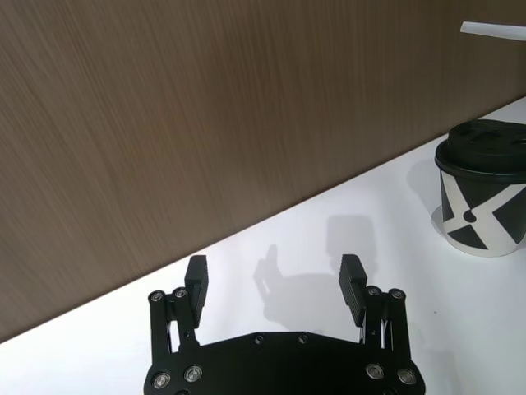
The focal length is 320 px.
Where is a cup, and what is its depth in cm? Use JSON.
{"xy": [481, 158], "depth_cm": 24.7}
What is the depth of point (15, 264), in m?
0.312
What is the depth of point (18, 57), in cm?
25.5
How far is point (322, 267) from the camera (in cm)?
31.4
